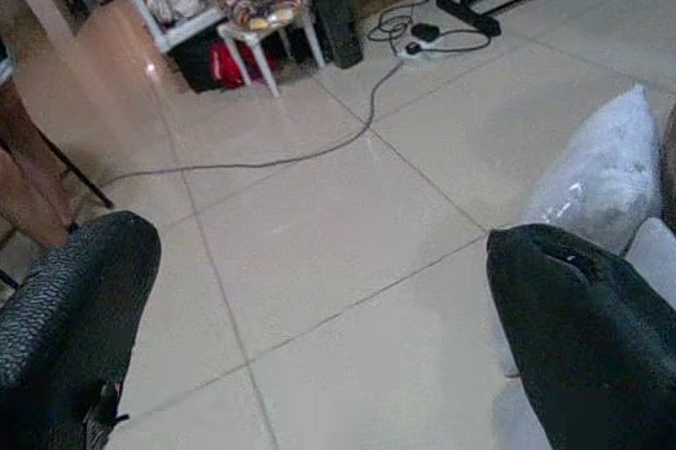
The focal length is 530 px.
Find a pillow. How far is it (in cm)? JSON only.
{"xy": [596, 192], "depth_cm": 62.1}
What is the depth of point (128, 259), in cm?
8.3
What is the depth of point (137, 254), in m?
0.09
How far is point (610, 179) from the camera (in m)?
0.62
